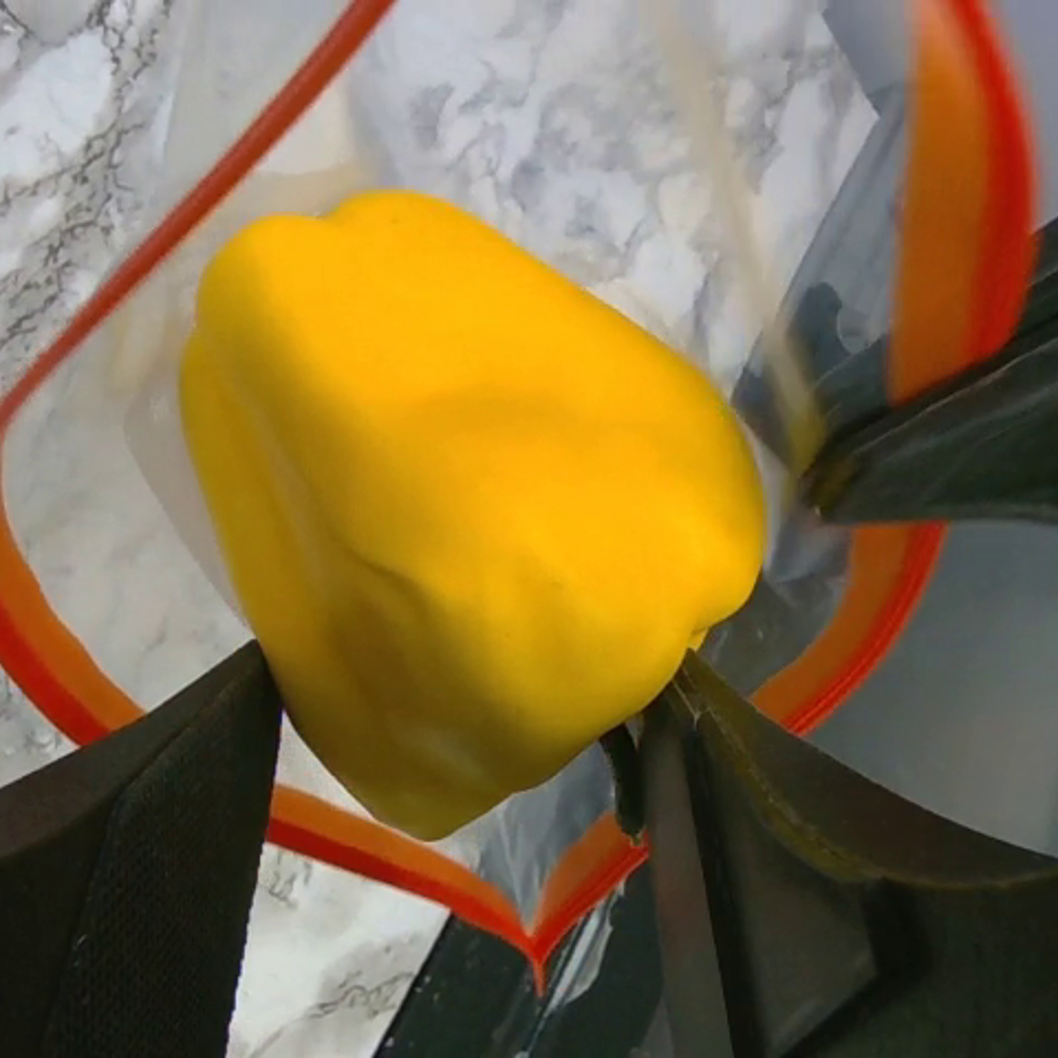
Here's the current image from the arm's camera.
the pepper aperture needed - 66 millimeters
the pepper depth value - 112 millimeters
